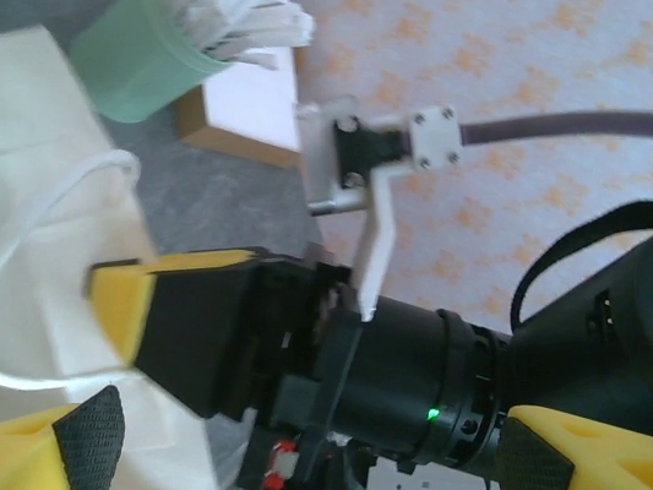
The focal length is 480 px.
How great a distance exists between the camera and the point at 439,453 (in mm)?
174

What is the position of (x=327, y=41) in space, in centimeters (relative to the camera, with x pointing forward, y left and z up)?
(74.8, -0.1, 31.7)

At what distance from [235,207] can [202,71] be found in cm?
22.4

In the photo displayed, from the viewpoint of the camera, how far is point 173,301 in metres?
0.165

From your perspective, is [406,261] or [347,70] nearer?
[347,70]

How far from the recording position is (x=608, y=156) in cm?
61.5

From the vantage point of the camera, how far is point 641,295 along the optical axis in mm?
118

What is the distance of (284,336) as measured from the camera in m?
0.173

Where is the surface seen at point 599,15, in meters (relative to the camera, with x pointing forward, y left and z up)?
(0.575, -0.316, 0.266)

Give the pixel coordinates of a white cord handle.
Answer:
(1, 256)

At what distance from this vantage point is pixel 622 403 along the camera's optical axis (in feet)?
0.414

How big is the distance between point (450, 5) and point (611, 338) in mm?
632

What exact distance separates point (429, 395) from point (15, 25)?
50.2cm

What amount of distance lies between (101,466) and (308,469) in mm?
81

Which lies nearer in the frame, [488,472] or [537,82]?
[488,472]

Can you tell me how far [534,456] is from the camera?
8.2cm

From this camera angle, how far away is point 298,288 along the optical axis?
0.560ft
